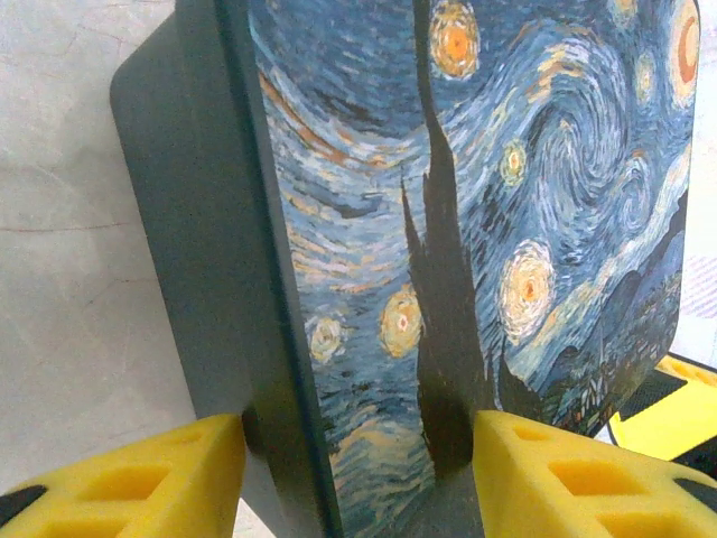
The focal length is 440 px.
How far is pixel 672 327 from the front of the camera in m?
0.167

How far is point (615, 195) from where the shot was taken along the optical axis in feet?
0.391

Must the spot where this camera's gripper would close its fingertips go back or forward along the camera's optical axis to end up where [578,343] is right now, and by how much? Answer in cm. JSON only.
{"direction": "forward", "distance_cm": 2.4}

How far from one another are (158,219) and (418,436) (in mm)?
68

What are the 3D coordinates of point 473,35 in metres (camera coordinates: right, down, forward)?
(0.020, -0.040, 0.074)

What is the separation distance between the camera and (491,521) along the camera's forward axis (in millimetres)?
82

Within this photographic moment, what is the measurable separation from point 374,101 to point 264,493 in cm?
7.6

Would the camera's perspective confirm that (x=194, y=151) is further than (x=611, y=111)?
No

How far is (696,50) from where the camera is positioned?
0.464 feet

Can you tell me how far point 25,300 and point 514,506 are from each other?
0.111 meters

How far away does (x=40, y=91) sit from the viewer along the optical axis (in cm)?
9.8

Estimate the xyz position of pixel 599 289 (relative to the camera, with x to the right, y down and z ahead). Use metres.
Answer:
(0.069, 0.005, 0.121)

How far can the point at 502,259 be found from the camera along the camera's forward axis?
0.089 meters

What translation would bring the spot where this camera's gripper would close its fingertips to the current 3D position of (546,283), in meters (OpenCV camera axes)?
(0.044, -0.032, 0.009)

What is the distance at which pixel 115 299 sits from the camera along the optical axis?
0.113m

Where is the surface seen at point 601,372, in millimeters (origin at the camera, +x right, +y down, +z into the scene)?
(74, 30, 129)

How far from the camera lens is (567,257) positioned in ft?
0.349

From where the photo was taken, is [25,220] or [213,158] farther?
[25,220]

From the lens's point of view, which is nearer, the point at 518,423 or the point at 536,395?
the point at 518,423

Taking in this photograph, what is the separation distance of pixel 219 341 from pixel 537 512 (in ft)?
0.195

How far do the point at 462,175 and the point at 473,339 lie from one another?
1.24 inches

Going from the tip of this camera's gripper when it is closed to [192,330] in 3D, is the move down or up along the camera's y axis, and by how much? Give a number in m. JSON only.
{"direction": "up", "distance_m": 0.022}

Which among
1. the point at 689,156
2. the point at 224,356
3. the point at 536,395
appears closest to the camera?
the point at 224,356

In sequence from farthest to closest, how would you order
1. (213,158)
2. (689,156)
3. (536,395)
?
(689,156)
(536,395)
(213,158)

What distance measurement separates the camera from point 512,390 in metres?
0.098

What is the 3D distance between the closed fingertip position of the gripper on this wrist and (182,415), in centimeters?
6.2

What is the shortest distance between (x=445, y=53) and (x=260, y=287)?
4.7cm
